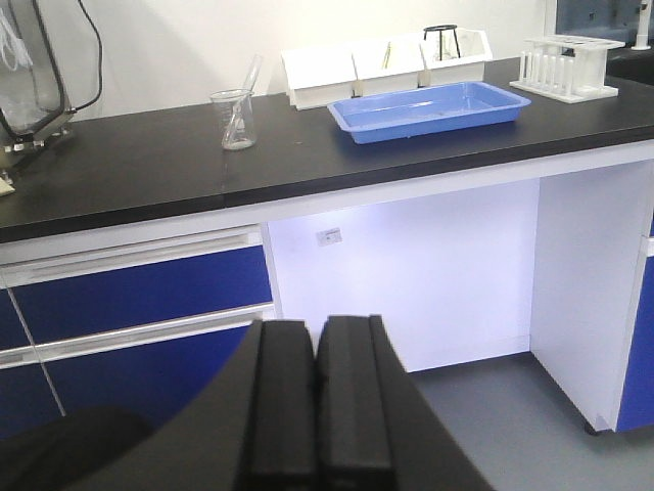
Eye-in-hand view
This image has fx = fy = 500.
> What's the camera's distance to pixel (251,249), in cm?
79.5 cm
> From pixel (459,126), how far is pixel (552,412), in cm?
77.6 cm
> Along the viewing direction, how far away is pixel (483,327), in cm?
136.5 cm
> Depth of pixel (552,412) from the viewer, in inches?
47.8 in
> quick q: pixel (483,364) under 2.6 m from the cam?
Yes
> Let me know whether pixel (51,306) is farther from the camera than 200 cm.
No
